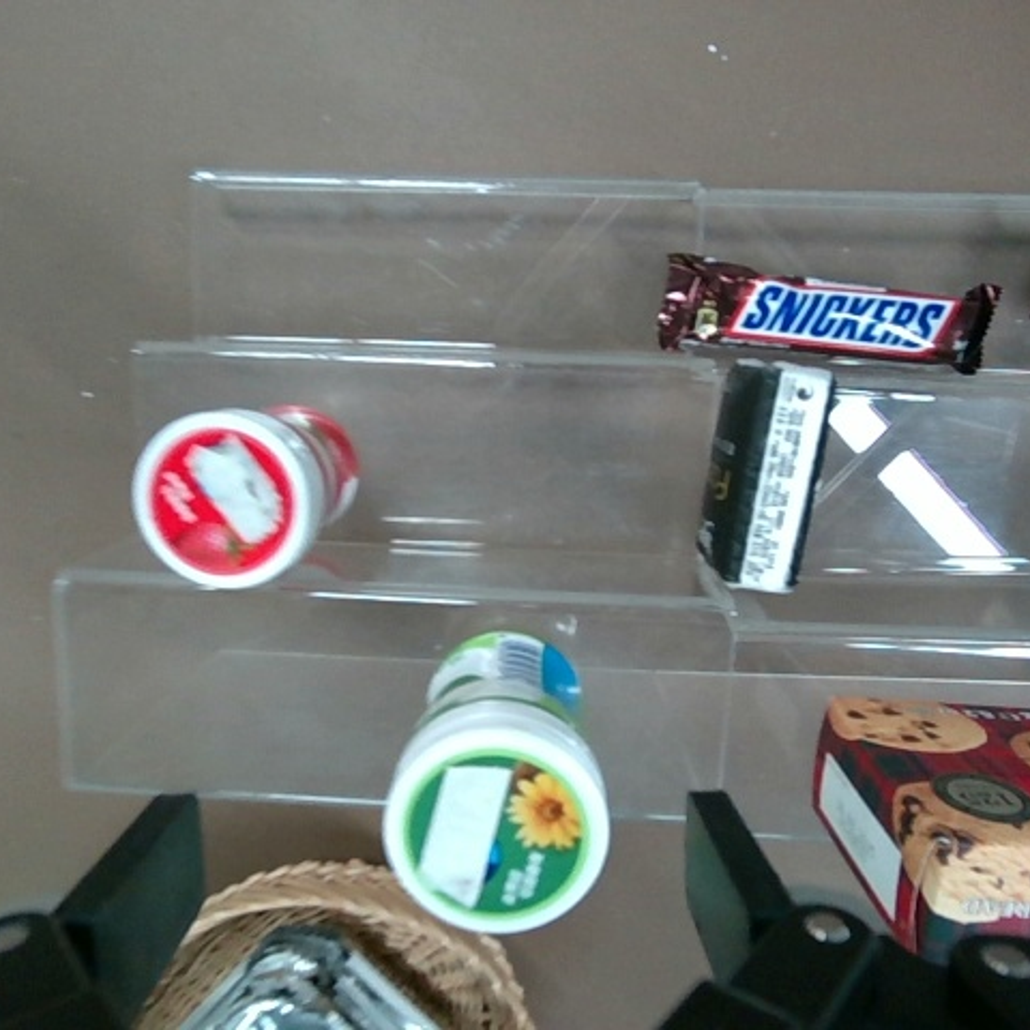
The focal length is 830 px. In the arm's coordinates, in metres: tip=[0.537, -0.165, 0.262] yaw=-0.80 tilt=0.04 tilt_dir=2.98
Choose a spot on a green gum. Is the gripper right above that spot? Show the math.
Green gum: pixel (498, 810)
Spot straight below the gripper: (467, 702)
Offset right in the image ≈ 0.008 m
Offset up in the image ≈ -0.023 m
Image right, in the arm's axes = (cos(yaw), sin(yaw)) = (cos(-0.80), sin(-0.80)) = (0.697, -0.717)
Image up, in the arm's axes = (-sin(yaw), cos(yaw)) = (0.717, 0.697)
Move = offset right * image right + offset up * image up = 0.008 * (0.697, -0.717) + (-0.023) * (0.717, 0.697) = (-0.011, -0.022) m
Goal = tip + move = (0.537, -0.165) + (-0.011, -0.022) = (0.526, -0.187) m
Length of the move = sqrt((-0.011)^2 + (-0.022)^2) = 0.025 m
Lined up (within 0.02 m)? 0.025 >= 0.02, so no
